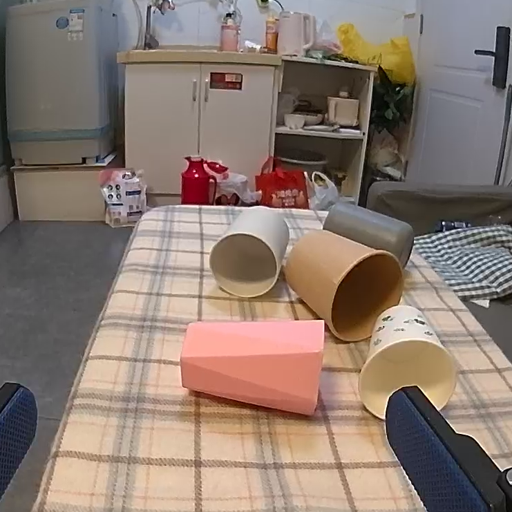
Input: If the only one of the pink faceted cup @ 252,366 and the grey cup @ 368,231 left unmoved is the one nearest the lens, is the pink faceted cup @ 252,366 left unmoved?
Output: yes
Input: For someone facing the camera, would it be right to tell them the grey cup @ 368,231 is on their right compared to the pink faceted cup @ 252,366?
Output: no
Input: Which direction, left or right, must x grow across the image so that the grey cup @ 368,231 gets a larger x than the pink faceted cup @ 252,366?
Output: right
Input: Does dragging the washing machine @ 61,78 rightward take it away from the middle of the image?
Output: no
